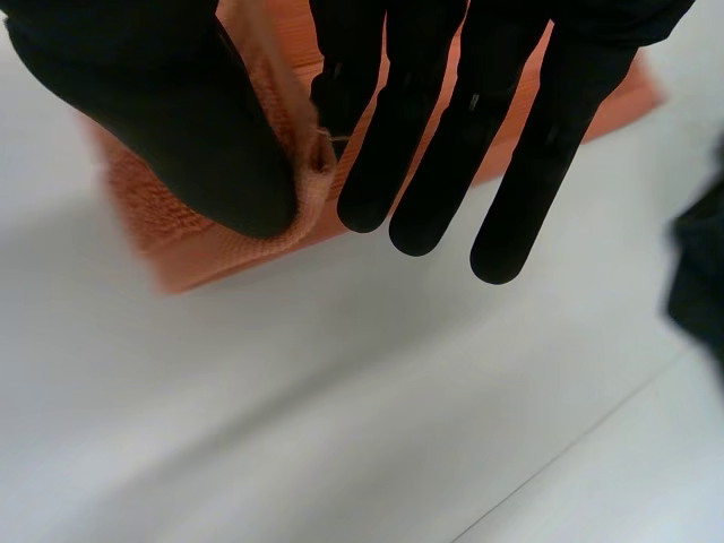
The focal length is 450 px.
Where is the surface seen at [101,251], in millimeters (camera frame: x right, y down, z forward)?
(-121, -8, 209)

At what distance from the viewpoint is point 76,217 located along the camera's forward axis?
0.676 feet

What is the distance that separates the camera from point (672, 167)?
277 millimetres

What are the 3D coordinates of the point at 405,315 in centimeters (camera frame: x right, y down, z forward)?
(2.6, 2.6, 24.2)

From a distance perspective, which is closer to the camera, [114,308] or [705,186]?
[114,308]

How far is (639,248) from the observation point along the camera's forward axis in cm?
27.1

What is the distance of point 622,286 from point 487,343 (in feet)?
0.314

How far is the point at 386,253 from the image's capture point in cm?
23.8

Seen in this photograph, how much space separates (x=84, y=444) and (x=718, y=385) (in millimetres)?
376

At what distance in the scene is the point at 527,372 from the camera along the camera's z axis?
0.260 meters

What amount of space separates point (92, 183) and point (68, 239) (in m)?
0.028

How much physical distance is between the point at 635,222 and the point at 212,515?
29.1 centimetres

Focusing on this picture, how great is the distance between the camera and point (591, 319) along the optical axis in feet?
0.876

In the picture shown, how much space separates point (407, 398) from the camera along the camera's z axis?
9.63 inches

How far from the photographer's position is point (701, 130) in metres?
0.285

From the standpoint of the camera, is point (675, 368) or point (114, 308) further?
point (675, 368)

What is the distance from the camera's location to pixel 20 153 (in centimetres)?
20.1

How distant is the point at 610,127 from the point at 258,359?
0.243m

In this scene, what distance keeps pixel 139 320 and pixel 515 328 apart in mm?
201

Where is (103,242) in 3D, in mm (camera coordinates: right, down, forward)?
(-120, -12, 209)
